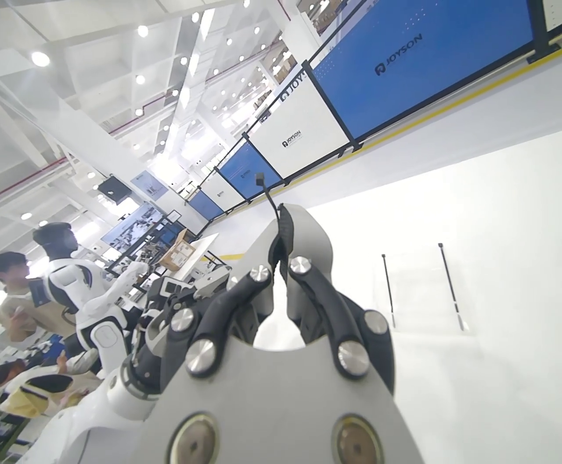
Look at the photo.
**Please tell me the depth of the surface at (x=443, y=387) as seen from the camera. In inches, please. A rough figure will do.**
8in

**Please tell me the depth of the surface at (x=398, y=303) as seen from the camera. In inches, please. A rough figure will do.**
11in

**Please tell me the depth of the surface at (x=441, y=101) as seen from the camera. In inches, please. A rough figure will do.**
74in

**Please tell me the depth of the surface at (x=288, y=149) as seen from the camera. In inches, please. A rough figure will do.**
106in

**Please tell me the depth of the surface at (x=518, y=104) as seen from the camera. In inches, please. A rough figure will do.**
51in

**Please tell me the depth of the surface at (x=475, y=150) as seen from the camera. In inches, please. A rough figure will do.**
50in

